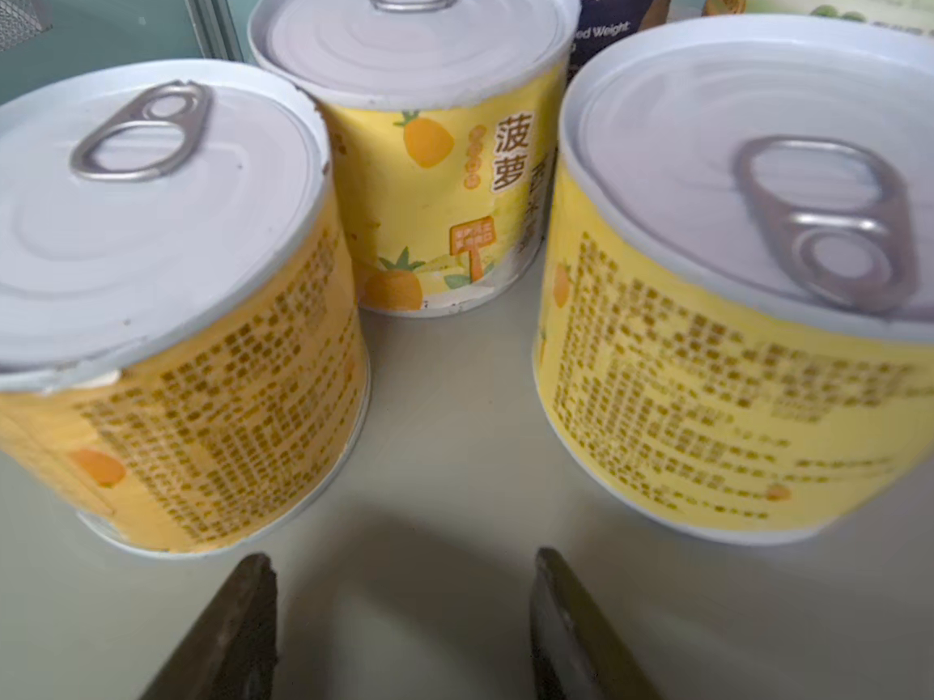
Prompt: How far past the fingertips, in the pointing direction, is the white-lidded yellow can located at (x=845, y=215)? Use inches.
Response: Still 0.3 in.

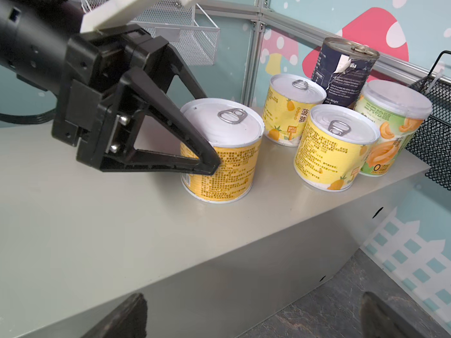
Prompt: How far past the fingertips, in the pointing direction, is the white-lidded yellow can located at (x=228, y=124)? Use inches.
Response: Still 4.9 in.

